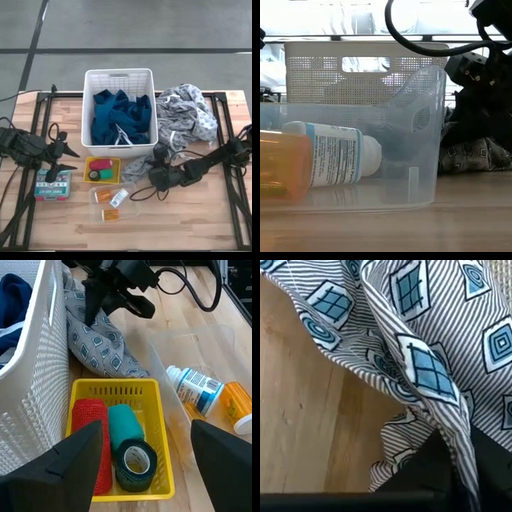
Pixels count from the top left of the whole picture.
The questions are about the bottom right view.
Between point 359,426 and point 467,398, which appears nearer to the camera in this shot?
point 467,398

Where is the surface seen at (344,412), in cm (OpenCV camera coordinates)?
(-2.1, 1.4, 14.8)

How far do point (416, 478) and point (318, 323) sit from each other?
0.256ft

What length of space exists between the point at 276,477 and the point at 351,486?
0.04m

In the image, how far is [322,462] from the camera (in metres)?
0.14

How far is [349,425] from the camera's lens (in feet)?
0.48

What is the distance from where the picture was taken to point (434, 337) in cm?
10.0

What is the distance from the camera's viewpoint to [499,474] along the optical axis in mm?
61

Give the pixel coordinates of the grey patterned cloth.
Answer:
(444, 366)

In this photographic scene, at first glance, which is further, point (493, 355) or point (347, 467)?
point (347, 467)

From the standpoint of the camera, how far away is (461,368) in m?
0.10

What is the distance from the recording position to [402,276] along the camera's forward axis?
0.10m

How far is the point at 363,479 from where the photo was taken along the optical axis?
0.14 metres

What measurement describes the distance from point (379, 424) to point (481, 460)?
0.09 m

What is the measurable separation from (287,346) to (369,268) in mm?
62

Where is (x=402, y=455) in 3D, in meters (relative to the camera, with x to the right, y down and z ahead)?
(0.007, 0.030, 0.120)

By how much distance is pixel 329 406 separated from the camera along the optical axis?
145 mm
